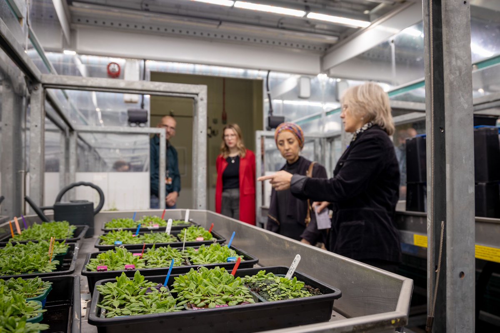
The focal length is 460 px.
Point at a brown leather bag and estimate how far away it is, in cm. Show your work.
Position in the image: (309, 205)
Opposite edges: (306, 226), (311, 162)
Apparent size = √((311 − 306)² + (226 − 162)²) = 64 px
Real size ≈ 42.8 cm
Depth = focal length × real size ÷ apparent size = 460 × 42.8 ÷ 64 = 307.6 cm
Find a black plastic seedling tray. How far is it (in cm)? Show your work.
Position in the image: (159, 272)
Opposite edges: (83, 274), (257, 259)
Apparent size = √((257 − 83)² + (274 − 259)²) = 175 px
Real size ≈ 59.5 cm
Depth = focal length × real size ÷ apparent size = 460 × 59.5 ÷ 175 = 156.4 cm
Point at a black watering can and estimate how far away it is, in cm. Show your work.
Position in the image: (72, 207)
Opposite edges: (26, 202), (101, 207)
Apparent size = √((101 − 26)² + (207 − 202)²) = 75 px
Real size ≈ 38.4 cm
Depth = focal length × real size ÷ apparent size = 460 × 38.4 ÷ 75 = 235.5 cm
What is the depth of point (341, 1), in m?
4.385
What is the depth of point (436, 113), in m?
1.448
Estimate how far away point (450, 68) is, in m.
1.408
